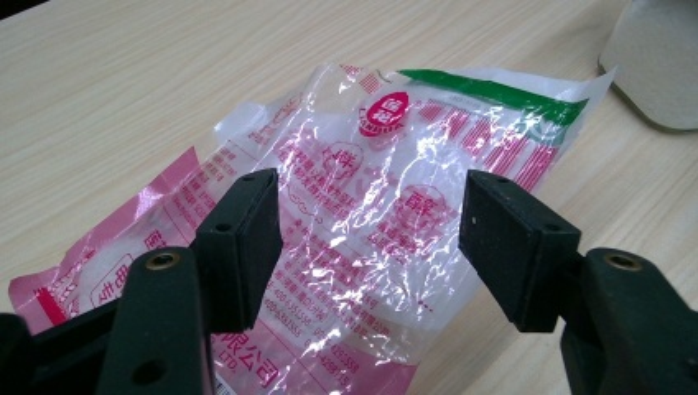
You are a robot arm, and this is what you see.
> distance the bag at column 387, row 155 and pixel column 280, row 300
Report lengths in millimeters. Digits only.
74
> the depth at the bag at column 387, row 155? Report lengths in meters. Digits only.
0.155
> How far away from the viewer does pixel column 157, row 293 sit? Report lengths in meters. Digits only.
0.062
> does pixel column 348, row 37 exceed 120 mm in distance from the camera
yes
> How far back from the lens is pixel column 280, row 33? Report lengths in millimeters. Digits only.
279
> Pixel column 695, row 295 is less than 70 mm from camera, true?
no
